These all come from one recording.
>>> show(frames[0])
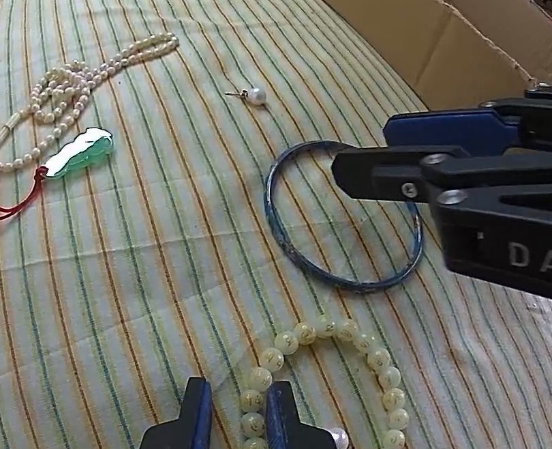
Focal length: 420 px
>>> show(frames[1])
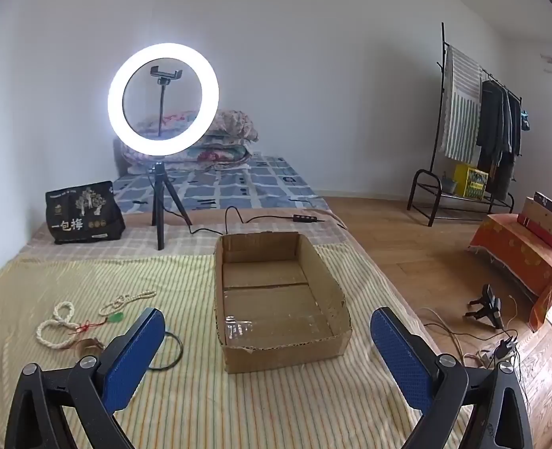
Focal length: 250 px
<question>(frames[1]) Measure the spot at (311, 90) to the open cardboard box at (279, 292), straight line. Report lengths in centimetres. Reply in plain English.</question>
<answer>The spot at (311, 90) and the open cardboard box at (279, 292) are 163.4 cm apart.</answer>
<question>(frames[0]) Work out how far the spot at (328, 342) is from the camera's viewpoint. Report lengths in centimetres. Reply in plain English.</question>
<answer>The camera is separated from the spot at (328, 342) by 13.7 cm.</answer>
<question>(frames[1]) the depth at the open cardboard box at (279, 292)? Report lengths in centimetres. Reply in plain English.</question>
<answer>Relative to the camera, the open cardboard box at (279, 292) sits at a depth of 41.4 cm.</answer>
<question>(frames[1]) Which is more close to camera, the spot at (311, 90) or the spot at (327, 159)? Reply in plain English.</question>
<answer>Comparing the spot at (311, 90) with the spot at (327, 159), the nearer to the camera is the spot at (311, 90).</answer>
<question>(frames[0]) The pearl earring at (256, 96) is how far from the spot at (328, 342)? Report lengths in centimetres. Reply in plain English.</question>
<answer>The 3D distance between the spot at (328, 342) and the pearl earring at (256, 96) comes to 11.2 cm.</answer>
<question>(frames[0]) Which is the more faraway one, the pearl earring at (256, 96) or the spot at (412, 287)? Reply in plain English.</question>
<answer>Between the pearl earring at (256, 96) and the spot at (412, 287), the object deeper in the scene is the pearl earring at (256, 96).</answer>
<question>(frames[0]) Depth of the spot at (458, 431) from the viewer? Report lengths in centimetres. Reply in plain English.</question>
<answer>The spot at (458, 431) lies at roughly 13.3 cm from the camera.</answer>
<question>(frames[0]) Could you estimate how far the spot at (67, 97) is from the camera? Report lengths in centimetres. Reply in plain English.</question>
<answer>In camera coordinates, the spot at (67, 97) has a depth of 16.5 cm.</answer>
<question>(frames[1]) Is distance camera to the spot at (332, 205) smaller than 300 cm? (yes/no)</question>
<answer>Yes</answer>
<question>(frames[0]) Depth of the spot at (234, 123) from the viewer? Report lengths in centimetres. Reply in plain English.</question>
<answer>Measured from the camera, the spot at (234, 123) is 17.8 cm away.</answer>
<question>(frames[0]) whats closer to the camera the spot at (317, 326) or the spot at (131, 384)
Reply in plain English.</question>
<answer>Of the spot at (317, 326) and the spot at (131, 384), the lower depth value goes to the spot at (131, 384).</answer>
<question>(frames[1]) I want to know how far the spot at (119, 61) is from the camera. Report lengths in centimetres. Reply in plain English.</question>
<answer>The spot at (119, 61) sits 92.6 cm from the camera.</answer>
